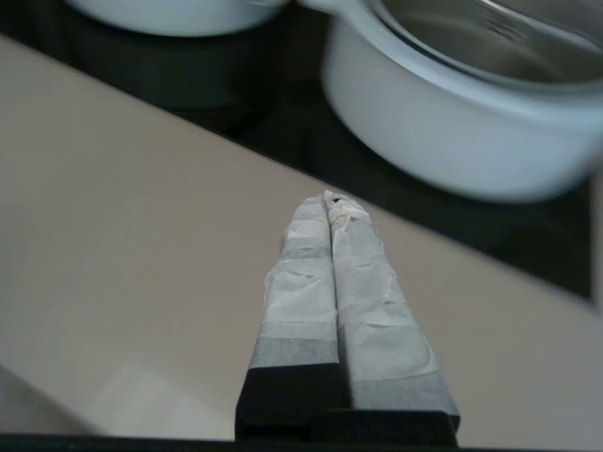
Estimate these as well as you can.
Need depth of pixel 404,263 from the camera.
33.2 centimeters

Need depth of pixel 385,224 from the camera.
35.4 centimeters

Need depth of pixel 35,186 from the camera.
33.6 centimeters

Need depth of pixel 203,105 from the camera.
42.1 centimeters

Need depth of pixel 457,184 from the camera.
37.9 centimeters

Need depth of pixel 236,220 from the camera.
33.8 centimeters

